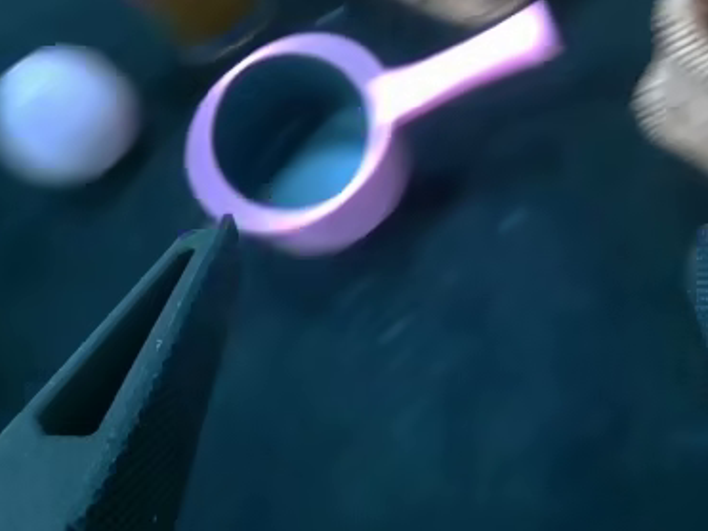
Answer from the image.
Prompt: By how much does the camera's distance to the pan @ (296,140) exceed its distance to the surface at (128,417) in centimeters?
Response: 25.1 centimetres, approximately.

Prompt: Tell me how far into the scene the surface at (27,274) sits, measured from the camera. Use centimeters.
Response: Its depth is about 36.8 centimetres.

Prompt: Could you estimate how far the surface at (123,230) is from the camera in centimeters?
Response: It's roughly 35.5 centimetres from the lens.

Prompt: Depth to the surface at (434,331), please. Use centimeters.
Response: I'd say 28.8 centimetres.

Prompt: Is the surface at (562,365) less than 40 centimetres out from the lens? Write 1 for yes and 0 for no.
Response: 1

